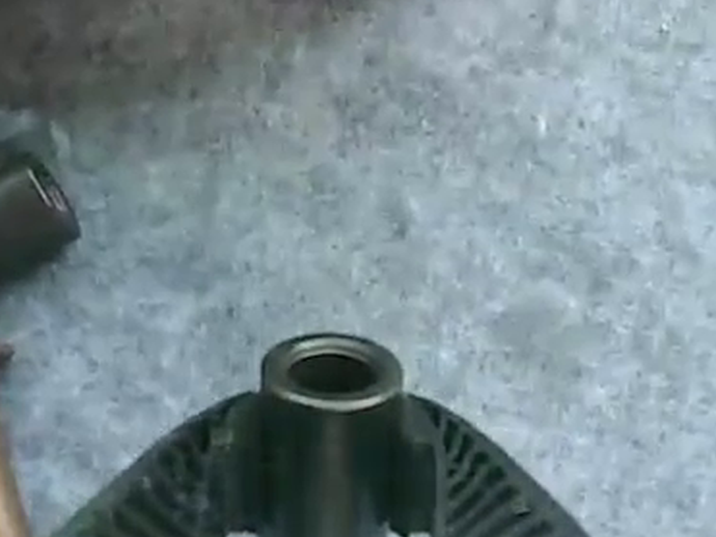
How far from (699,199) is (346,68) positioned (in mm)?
73

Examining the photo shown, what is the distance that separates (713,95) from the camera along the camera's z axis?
170 mm

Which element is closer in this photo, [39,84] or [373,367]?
[373,367]

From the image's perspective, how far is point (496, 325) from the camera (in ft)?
0.529

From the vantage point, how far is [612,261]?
16.3 centimetres

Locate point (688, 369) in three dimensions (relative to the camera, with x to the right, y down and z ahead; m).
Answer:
(0.060, 0.018, 0.158)

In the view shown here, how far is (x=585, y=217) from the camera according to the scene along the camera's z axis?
16.5 centimetres

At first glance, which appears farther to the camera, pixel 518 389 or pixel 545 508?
pixel 518 389

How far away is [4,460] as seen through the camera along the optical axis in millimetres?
151

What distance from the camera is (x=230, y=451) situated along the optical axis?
0.110 meters

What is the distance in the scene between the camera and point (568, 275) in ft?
0.534

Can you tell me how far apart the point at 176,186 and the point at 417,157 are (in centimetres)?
4.6

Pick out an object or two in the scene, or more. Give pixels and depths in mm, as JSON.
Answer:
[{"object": "black sleeve", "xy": [325, 520], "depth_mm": 112}]

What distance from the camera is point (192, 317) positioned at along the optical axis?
0.164m

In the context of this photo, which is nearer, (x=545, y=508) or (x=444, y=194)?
(x=545, y=508)

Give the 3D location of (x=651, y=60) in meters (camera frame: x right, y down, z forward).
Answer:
(0.058, -0.041, 0.172)
